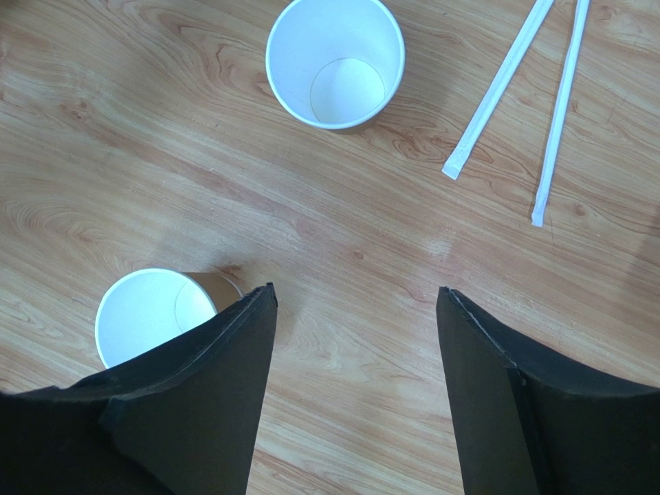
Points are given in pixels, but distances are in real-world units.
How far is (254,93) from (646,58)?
318 millimetres

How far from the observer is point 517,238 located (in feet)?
1.159

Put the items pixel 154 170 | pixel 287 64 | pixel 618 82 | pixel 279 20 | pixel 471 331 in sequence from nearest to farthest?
pixel 471 331 < pixel 279 20 < pixel 287 64 < pixel 618 82 < pixel 154 170

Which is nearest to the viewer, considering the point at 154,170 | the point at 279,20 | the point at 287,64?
the point at 279,20

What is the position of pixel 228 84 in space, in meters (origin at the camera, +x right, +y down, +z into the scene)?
(-0.086, -0.139, 0.382)

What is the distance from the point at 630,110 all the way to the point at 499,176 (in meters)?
0.114

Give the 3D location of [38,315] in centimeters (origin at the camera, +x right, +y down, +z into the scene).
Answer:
(-26.4, 6.2, 41.7)

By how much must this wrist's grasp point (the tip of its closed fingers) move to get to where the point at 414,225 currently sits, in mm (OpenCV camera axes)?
(62, -35, 216)

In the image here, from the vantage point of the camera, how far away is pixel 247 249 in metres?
0.386

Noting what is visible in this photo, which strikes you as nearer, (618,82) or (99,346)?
(99,346)

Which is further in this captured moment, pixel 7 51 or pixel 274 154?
pixel 7 51

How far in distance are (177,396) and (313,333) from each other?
1.026ft

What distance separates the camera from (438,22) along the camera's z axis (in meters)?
0.355

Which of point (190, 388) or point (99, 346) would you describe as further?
point (99, 346)

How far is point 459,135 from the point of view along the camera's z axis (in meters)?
0.356

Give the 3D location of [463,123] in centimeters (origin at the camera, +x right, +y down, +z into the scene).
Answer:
(11.0, -10.1, 35.5)

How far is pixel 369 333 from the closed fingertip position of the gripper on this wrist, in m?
0.233

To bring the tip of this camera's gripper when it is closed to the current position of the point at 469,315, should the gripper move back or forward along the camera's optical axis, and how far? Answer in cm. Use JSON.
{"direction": "back", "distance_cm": 3.8}

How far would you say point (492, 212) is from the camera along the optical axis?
1.165ft

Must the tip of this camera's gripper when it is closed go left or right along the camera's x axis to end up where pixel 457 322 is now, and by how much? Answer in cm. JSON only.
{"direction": "right", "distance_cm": 2.6}

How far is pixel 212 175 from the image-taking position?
0.388 meters

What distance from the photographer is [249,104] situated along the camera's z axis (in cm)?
38.0

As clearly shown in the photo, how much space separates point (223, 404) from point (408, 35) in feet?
1.135

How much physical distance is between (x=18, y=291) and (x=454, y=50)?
439 mm

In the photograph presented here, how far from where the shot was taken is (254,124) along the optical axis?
38.1 cm

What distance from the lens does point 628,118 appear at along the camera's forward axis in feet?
1.104

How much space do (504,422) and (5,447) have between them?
73 mm
